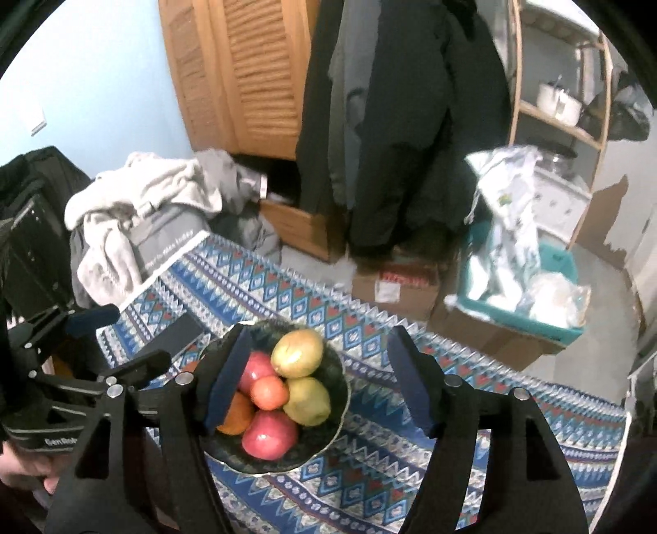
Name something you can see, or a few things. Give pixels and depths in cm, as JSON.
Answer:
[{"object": "dark patterned bowl", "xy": [333, 372], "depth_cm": 33.3}, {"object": "lemon", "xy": [307, 401], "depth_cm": 29.0}, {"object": "black phone", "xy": [177, 333], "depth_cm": 43.1}, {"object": "teal bin", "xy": [534, 296], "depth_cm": 41.0}, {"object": "yellow-green pear", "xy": [298, 352], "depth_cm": 31.3}]

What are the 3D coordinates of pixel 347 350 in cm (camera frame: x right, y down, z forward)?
(4.8, 13.6, 39.1)

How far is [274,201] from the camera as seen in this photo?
0.997 meters

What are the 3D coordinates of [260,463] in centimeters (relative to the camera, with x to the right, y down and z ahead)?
(-8.1, 27.8, 27.1)

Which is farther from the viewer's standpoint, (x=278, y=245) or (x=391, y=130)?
(x=278, y=245)

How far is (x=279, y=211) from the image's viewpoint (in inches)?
38.42

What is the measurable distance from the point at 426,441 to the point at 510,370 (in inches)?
6.90

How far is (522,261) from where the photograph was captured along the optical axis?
41.4cm

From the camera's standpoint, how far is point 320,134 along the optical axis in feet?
1.804

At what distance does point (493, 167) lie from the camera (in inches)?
14.58

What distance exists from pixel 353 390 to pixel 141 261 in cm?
55.8

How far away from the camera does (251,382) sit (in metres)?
0.314

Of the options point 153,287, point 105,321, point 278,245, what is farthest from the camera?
point 278,245

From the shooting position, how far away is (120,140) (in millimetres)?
735

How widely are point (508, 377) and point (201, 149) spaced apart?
1319 mm

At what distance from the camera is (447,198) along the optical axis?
1.690ft

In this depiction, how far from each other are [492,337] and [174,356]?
2.200 feet

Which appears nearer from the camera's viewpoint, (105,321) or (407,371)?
(407,371)
